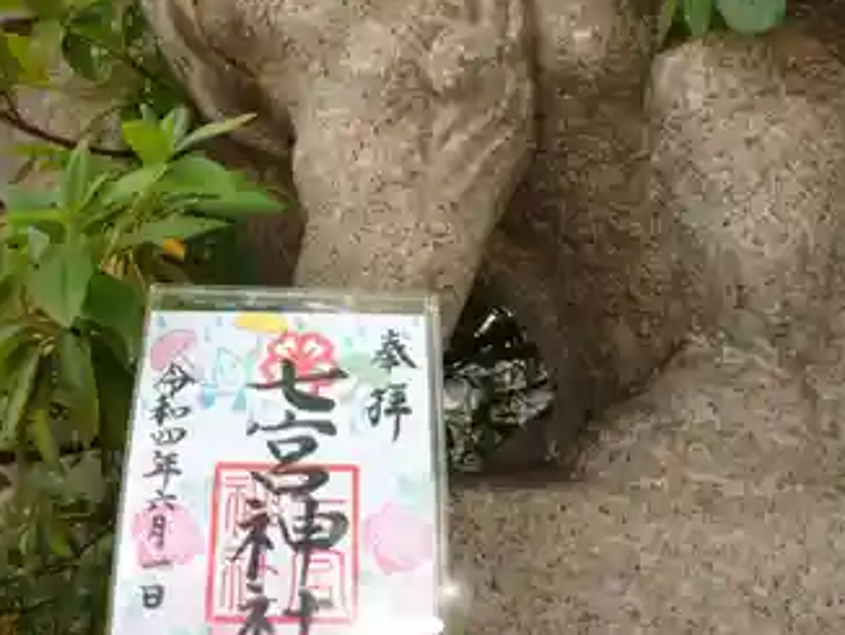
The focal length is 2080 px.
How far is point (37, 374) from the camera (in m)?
0.83
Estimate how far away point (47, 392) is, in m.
0.83
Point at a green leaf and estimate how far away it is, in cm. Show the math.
Pixel: (79, 384)
Edge pixels: (68, 333), (89, 441)
Span in the image = √((89 - 68)² + (441 - 333)²) = 110 px
True span ≈ 4.4 cm
Depth = focal length × true span / span in the image = 2080 × 4.4 / 110 = 83.2 cm
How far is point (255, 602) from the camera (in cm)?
74.9
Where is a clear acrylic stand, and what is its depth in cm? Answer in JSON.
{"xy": [221, 527], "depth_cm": 76.3}
